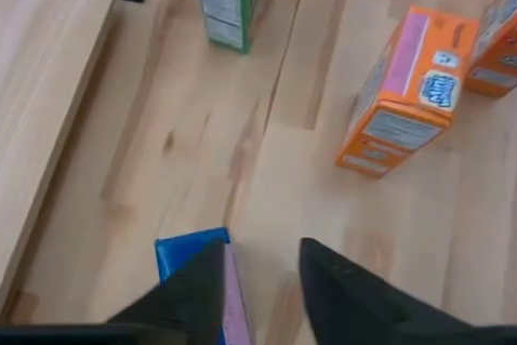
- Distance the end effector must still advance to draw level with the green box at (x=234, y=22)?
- 23.6 centimeters along the approach axis.
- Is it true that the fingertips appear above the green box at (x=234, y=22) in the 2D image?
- No.
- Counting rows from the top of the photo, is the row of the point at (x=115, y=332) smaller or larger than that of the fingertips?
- The row number is larger for the point at (x=115, y=332).
